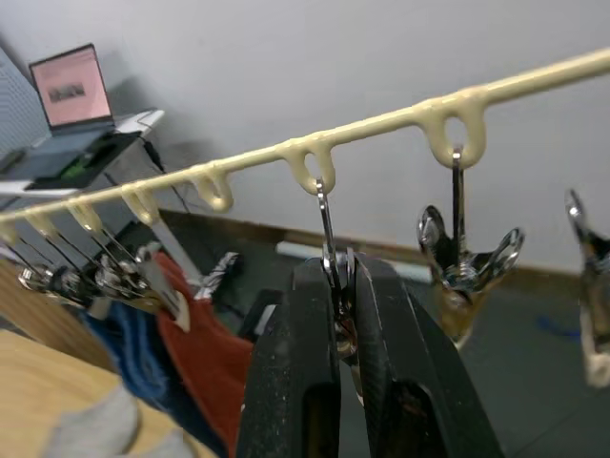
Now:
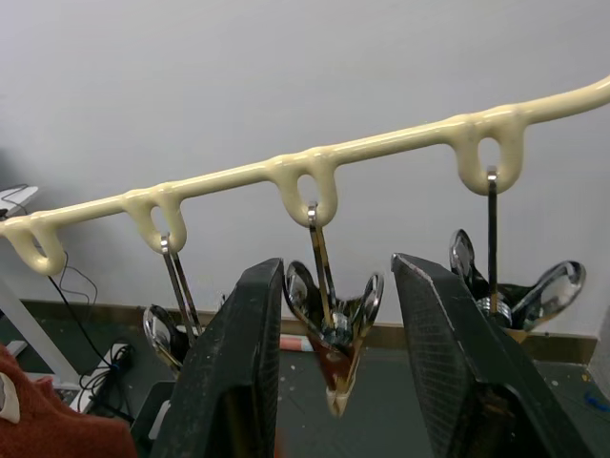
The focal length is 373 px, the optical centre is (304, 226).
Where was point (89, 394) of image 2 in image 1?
[209, 291]
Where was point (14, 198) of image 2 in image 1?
[146, 121]
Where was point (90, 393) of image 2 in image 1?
[210, 290]
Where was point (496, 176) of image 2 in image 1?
moved
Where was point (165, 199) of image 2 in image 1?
moved
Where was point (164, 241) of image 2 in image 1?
moved
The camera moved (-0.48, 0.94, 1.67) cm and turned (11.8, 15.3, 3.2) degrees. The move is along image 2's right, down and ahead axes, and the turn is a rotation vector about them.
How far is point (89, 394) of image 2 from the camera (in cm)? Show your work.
Same point in image 1: (209, 291)
Lens distortion: small
Without the rotation = (209, 291) rotated by (-11.8, -15.3, -3.2) degrees = (88, 397)
Disparity in y = 397 − 394 = 3 px, too small to triangulate
Depth ≈ 103.3 cm
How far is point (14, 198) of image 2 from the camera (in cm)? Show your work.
Same point in image 1: (146, 121)
Lens distortion: small
Without the rotation = (146, 121) rotated by (-11.8, -15.3, -3.2) degrees = (14, 203)
Disparity in y = 203 − 198 = 5 px, too small to triangulate
Depth ≈ 92.3 cm
